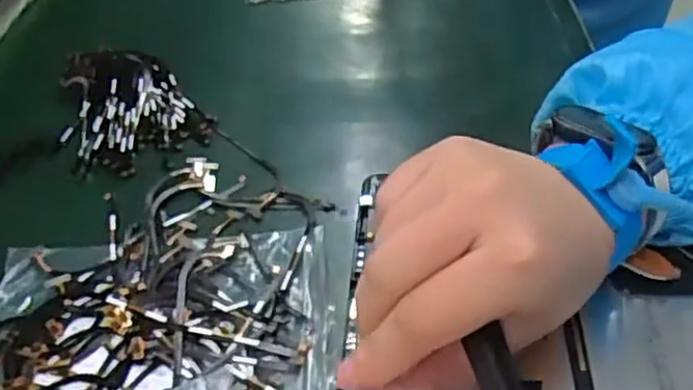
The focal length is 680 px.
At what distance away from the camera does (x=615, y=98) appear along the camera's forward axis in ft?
0.906

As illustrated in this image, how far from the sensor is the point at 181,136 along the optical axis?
401 millimetres

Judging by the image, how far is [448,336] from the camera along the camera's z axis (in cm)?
20.6

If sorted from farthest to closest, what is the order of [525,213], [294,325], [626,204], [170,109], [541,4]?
[541,4] → [170,109] → [294,325] → [626,204] → [525,213]

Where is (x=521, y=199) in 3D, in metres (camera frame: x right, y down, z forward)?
(0.054, 0.001, 0.205)

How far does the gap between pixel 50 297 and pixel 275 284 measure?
9.9 cm

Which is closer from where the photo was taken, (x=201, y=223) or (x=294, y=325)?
(x=294, y=325)

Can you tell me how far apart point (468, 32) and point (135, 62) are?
0.221 metres

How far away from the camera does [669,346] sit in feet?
0.822

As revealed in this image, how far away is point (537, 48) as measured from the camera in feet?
1.481

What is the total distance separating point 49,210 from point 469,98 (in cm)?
24.3

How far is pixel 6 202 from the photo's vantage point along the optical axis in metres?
0.374

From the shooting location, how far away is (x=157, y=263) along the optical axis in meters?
0.333

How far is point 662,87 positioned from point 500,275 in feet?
0.413

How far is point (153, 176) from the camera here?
1.244 feet

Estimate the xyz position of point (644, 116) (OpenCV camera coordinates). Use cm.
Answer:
(12.4, -3.2, 26.7)

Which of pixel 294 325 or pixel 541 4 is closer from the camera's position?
pixel 294 325

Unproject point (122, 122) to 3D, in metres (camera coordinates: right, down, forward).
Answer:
(-0.127, -0.043, 0.408)

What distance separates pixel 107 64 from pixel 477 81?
0.755 feet

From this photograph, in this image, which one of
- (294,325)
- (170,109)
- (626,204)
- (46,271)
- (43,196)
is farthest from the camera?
(170,109)

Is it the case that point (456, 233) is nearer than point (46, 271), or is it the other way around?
point (456, 233)

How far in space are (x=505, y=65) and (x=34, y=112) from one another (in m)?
0.295

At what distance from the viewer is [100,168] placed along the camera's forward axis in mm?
389
